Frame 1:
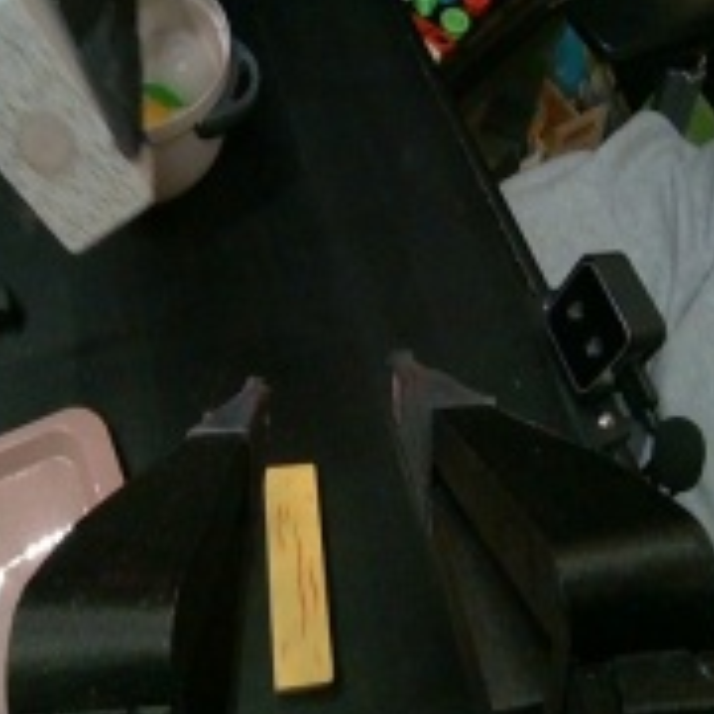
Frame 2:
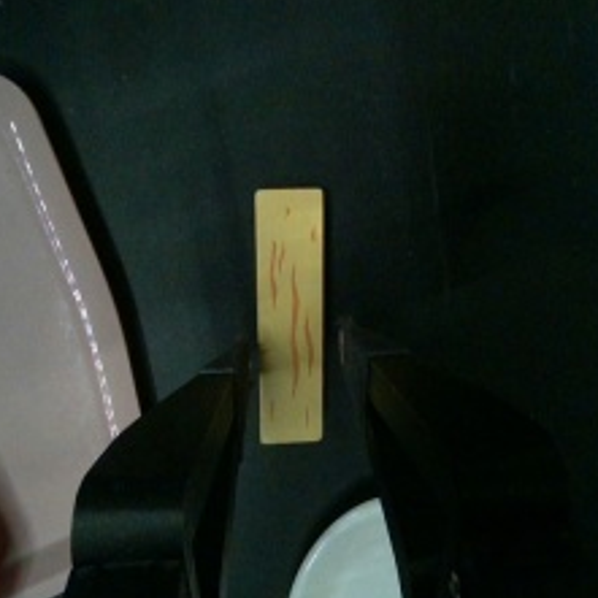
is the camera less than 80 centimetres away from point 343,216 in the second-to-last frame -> Yep.
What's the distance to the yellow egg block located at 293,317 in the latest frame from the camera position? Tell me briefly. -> Somewhere near 17.1 centimetres.
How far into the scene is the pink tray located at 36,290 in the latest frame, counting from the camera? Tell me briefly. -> 17.1 centimetres.
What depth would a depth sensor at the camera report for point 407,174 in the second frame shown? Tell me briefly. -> About 17.7 centimetres from the camera.
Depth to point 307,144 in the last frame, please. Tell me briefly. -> 17.3 centimetres from the camera.
